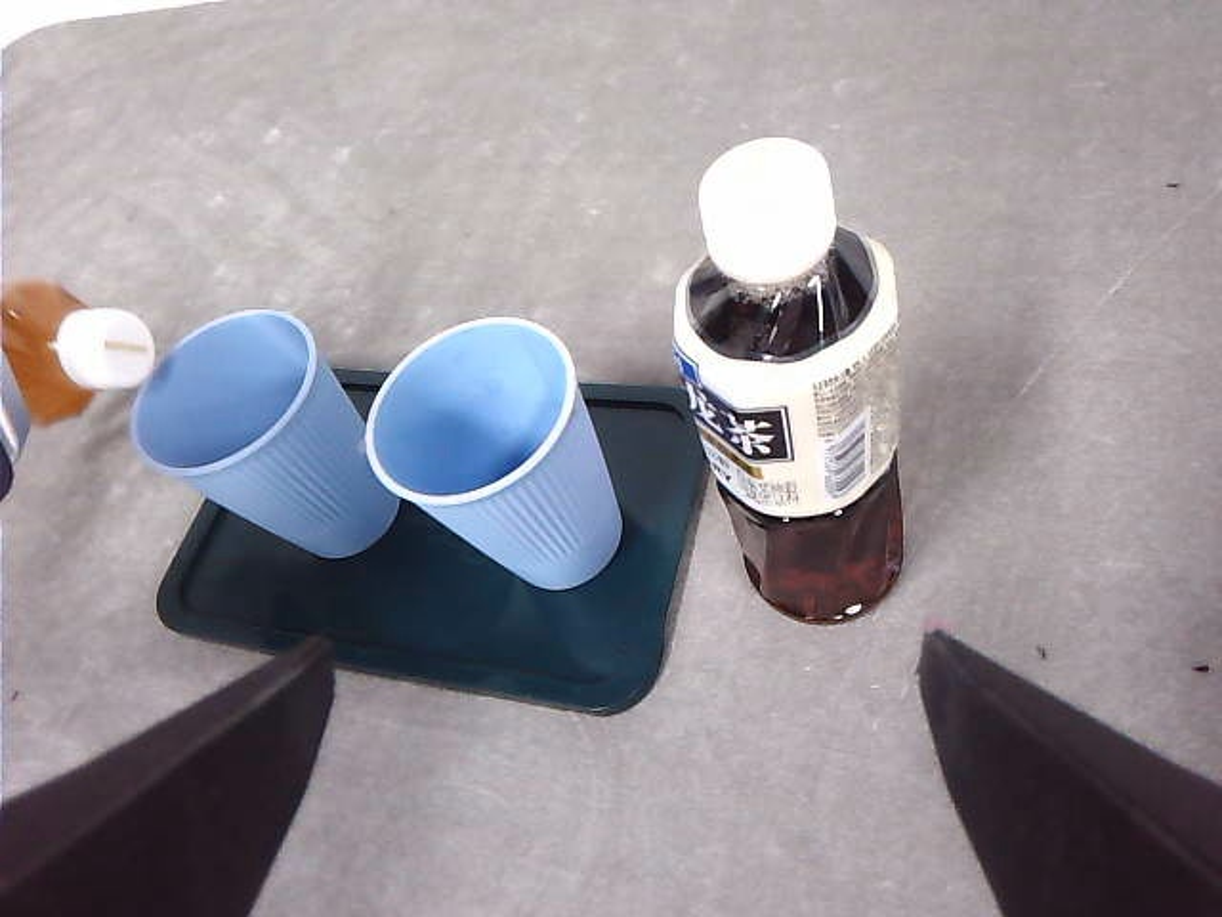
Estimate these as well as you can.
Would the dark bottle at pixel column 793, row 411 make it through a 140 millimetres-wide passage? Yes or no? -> yes
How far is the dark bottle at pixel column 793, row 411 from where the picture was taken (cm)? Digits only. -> 22.4
